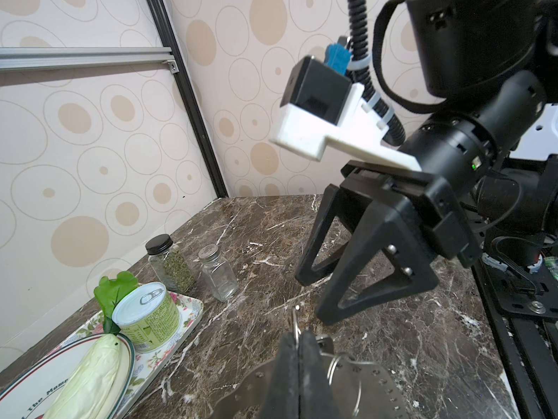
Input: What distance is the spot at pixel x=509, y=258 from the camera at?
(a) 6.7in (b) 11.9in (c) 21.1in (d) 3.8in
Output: b
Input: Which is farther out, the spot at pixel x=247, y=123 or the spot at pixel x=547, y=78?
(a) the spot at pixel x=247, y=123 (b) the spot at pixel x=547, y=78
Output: a
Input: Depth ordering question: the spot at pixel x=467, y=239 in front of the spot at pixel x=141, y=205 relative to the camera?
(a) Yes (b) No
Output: a
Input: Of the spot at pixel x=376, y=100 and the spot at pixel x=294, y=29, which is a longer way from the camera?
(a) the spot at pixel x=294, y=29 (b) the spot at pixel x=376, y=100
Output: a
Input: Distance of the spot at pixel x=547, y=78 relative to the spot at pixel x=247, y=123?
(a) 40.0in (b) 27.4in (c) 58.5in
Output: b
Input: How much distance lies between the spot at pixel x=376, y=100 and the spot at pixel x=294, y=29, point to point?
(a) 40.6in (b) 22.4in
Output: b
